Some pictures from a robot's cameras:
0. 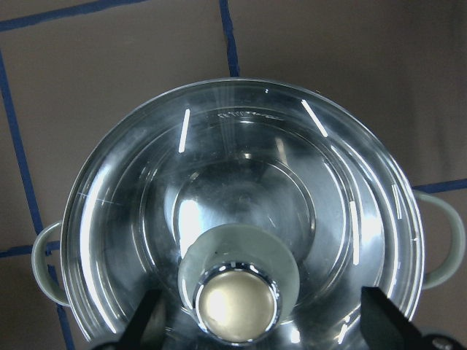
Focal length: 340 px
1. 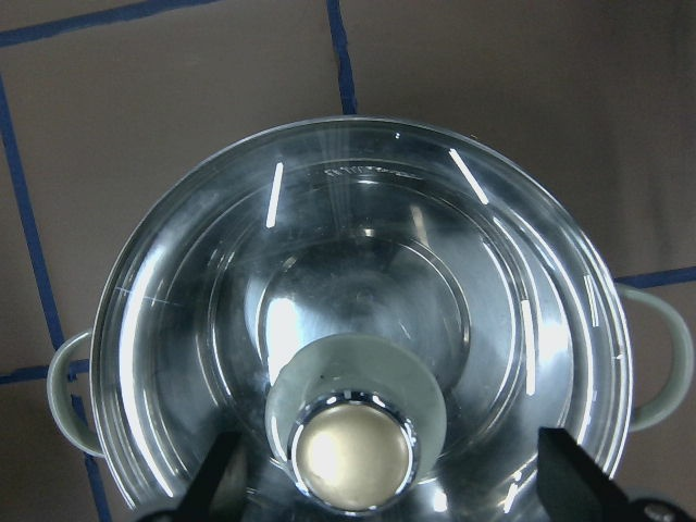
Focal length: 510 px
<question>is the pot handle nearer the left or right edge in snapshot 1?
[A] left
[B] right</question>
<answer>A</answer>
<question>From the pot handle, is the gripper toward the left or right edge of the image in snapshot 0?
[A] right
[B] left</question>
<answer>A</answer>
